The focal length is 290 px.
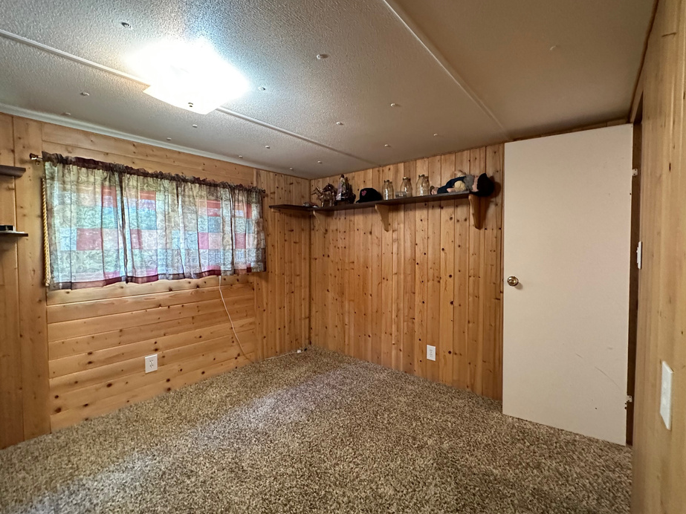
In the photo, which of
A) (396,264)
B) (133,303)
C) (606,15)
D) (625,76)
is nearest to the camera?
(606,15)

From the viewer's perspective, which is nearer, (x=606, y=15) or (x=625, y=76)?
(x=606, y=15)

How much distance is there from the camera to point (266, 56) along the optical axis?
4.52ft

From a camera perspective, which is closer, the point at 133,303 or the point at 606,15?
the point at 606,15

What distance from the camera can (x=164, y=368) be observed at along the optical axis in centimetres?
274

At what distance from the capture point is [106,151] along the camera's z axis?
7.85 ft

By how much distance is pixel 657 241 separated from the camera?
3.02 ft

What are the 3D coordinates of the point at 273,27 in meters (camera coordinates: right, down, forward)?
(-0.28, -0.93, 1.18)

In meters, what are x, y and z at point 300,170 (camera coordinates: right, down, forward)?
(-0.50, -1.05, 3.54)

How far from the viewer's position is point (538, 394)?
6.98 feet

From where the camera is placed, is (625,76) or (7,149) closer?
(625,76)

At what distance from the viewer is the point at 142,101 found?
186 cm

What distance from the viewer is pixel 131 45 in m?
1.34

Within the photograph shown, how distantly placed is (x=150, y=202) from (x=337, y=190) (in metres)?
1.95

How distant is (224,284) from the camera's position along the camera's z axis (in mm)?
3159

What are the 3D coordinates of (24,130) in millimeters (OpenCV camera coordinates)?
(-2156, -864, 2082)

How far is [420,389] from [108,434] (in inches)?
95.5

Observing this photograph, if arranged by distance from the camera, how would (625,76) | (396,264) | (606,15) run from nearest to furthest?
(606,15), (625,76), (396,264)

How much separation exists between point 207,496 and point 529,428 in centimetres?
211

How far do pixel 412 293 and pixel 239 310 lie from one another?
6.17ft

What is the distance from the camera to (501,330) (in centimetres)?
248

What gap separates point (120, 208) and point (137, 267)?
48 centimetres

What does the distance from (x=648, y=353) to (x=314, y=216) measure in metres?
3.37
